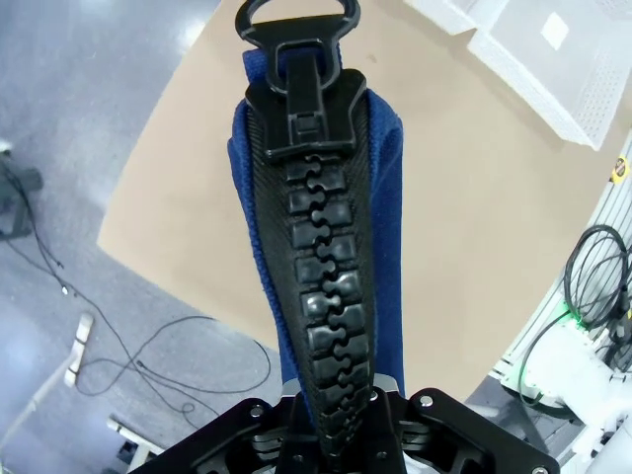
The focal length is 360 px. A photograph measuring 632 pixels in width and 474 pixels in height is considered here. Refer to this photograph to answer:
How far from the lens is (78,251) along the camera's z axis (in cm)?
131.1

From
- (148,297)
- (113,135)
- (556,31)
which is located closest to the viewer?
(556,31)

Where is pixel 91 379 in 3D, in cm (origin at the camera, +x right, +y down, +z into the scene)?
(-113.7, 70.7, 147.5)

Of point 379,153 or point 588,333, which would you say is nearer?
point 379,153

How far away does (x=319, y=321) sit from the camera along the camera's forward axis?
0.276 ft

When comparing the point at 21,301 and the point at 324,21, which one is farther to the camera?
the point at 21,301

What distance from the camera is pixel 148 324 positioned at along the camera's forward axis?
1394 mm

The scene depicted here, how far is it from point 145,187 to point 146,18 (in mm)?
1146

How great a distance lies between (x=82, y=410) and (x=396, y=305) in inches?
83.92

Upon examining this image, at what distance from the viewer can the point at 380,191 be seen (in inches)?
4.84

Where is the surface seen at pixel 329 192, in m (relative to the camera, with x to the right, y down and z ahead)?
(0.004, -0.012, 0.084)

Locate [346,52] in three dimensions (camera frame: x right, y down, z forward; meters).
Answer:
(0.036, -0.216, 0.371)

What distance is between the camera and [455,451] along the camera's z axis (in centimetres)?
9.5

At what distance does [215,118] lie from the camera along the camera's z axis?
1.265 ft

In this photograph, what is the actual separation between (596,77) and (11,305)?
7.628ft

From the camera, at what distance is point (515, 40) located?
14.33 inches

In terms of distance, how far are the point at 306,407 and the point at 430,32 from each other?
0.43m

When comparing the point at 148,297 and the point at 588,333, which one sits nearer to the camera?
the point at 588,333

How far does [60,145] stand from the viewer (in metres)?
1.20

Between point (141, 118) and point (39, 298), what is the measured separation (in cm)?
103.3

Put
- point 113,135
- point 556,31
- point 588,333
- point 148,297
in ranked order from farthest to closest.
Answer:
point 148,297, point 113,135, point 588,333, point 556,31

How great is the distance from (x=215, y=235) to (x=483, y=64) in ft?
1.31

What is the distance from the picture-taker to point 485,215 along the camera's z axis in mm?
429
